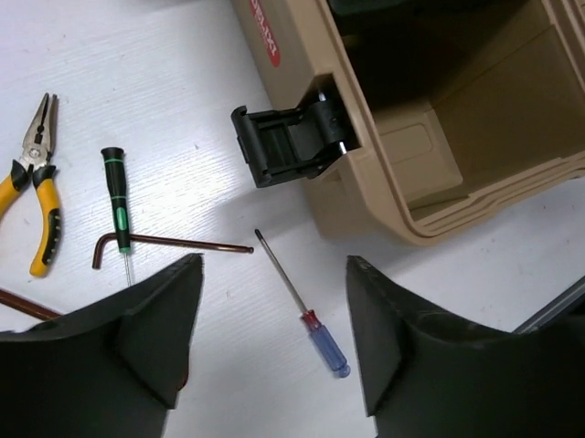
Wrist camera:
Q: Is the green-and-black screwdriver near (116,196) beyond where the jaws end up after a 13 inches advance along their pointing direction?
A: Nope.
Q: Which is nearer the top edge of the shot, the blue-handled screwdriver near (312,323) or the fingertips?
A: The fingertips.
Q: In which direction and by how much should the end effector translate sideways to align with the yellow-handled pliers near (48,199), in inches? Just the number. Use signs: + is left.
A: 7.9
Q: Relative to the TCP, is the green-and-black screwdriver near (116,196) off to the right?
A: Nope.
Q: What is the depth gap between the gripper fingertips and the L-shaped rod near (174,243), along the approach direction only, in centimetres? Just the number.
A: 11.8
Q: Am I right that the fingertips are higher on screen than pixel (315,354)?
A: Yep.
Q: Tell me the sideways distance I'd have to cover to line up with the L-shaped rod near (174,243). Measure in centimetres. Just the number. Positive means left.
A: 10.1
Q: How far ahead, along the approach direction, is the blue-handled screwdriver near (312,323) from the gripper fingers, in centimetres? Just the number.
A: 6.7
